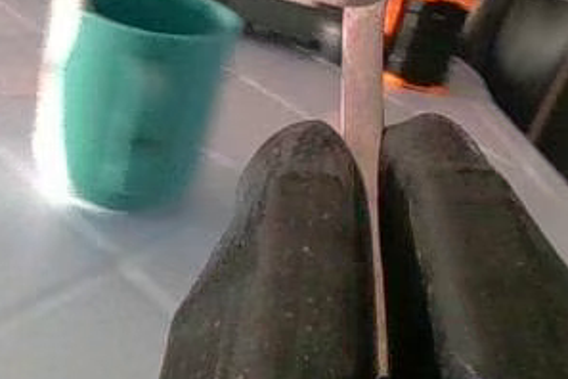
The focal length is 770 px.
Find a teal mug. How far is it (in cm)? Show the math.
Pixel: (131, 115)
Edge pixels: (41, 74), (210, 116)
Size in pixels = sqrt((210 - 41)^2 + (116 - 74)^2) = 174 px
Real size: about 7.8 cm
Depth = focal length * real size / size in pixels = 770 * 7.8 / 174 = 34.5 cm
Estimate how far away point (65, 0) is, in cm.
32.3
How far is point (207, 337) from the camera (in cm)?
6.2
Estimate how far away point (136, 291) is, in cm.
31.0
